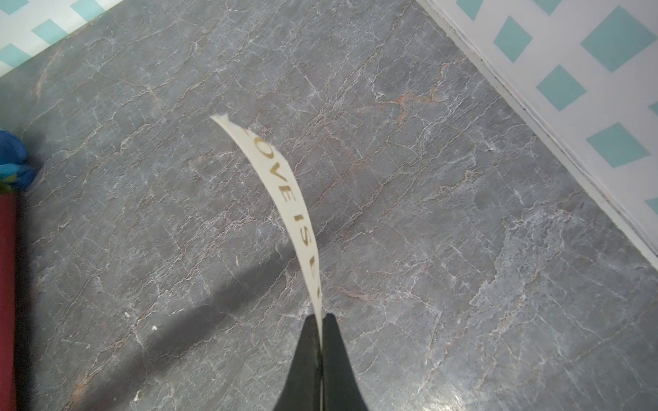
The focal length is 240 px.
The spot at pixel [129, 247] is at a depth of 8.7 inches.
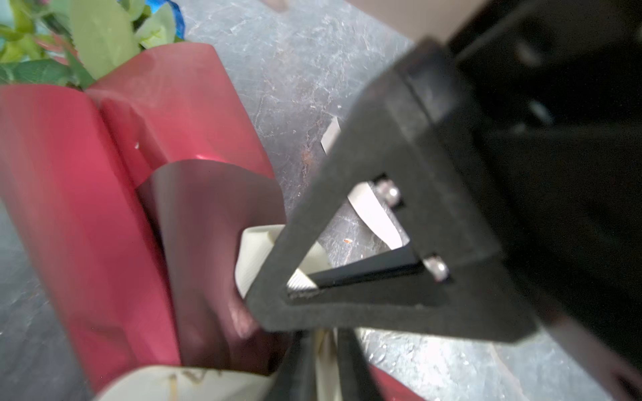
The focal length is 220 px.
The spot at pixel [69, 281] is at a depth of 3.6 inches.
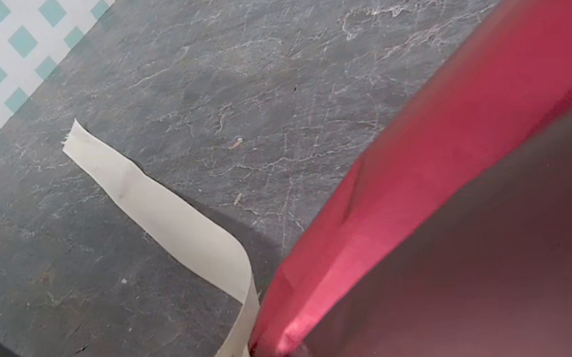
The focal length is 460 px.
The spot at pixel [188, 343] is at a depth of 7.2 inches.
